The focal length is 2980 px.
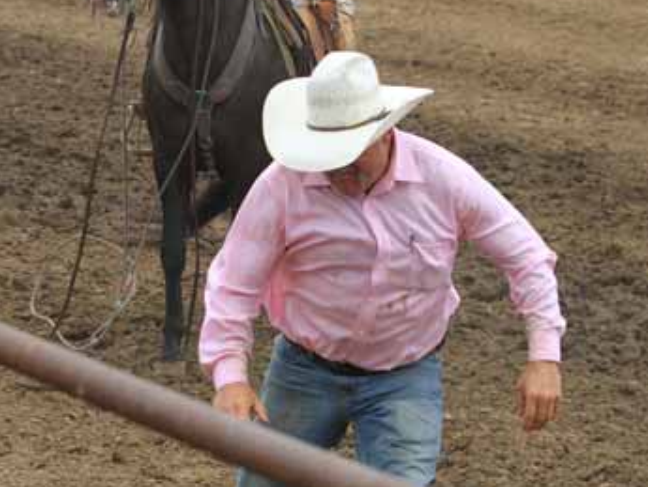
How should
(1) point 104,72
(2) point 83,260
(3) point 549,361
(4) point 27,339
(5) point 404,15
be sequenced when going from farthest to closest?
(5) point 404,15 > (1) point 104,72 > (2) point 83,260 > (3) point 549,361 > (4) point 27,339

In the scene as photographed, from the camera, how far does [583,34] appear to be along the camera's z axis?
82.0 ft

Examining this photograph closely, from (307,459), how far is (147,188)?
45.4 ft

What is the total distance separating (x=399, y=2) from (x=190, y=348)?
14.4m

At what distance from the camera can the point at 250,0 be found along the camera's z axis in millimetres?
12998

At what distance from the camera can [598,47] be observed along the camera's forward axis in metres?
24.1

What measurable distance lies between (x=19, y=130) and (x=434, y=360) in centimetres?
1170

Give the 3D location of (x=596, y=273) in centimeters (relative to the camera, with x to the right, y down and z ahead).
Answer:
(133, 15, 1462)

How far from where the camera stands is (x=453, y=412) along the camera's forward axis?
11.8 metres

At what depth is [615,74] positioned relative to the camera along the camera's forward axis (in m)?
22.3

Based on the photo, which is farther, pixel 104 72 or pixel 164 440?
pixel 104 72

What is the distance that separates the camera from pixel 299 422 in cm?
791

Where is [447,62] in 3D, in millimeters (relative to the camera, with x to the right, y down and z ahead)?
(955, -1390, 23017)

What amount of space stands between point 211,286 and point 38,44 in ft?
54.1

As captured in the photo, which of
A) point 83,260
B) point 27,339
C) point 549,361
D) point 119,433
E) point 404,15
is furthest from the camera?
point 404,15

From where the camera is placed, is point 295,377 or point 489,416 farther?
point 489,416

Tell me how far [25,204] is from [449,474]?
635cm

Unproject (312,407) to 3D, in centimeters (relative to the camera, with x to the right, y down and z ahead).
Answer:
(-3, 43, 789)

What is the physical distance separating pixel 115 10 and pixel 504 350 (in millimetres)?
2426

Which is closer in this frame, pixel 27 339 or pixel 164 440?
pixel 27 339

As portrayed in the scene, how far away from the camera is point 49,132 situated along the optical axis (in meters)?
19.2

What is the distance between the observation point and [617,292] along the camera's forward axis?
46.7 ft

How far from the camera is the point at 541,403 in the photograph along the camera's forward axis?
288 inches
